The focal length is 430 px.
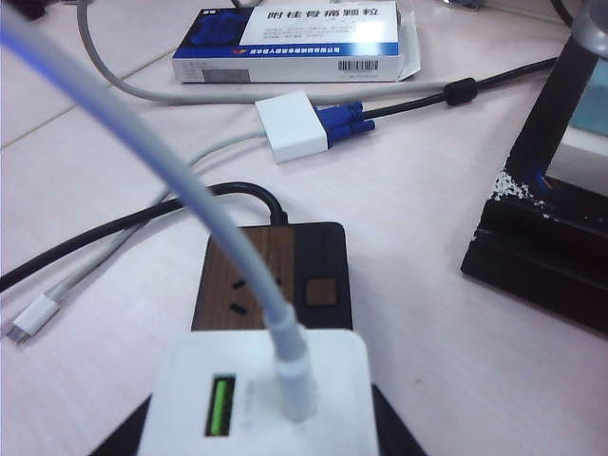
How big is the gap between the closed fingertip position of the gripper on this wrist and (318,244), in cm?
12.5

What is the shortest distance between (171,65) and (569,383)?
1.280 feet

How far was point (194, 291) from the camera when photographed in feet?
0.79

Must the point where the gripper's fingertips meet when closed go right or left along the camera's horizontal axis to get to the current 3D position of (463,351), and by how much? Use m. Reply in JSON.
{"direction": "right", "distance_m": 0.083}

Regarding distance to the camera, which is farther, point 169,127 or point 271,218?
point 169,127

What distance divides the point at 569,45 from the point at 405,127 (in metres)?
0.12

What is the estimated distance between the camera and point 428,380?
7.94 inches

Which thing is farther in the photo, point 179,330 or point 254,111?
point 254,111

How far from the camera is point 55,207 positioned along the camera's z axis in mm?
291

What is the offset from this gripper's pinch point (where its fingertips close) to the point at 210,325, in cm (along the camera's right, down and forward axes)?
(-3.5, 0.7, 9.7)

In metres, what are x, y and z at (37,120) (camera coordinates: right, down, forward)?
(-0.225, -0.088, 0.358)

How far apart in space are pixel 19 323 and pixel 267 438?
0.20 m

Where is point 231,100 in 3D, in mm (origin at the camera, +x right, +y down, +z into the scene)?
(-64, -104, 357)

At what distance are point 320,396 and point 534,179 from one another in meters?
0.17

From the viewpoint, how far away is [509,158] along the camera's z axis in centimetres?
22.2

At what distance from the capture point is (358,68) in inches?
14.02

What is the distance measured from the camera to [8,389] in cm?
21.1

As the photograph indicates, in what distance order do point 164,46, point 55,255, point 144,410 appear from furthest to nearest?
1. point 164,46
2. point 55,255
3. point 144,410

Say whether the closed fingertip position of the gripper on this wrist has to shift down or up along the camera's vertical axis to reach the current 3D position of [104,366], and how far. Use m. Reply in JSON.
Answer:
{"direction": "down", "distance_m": 0.032}

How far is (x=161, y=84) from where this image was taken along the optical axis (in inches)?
15.04

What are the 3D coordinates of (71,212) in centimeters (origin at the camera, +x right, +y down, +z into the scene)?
(-15.7, -0.9, 28.6)

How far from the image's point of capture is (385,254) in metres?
0.25

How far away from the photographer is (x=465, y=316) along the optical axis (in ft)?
0.73

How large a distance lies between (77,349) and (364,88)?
0.27 meters

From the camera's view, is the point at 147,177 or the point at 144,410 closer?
the point at 144,410

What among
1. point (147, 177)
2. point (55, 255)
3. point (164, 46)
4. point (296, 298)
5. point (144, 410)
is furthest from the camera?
point (164, 46)
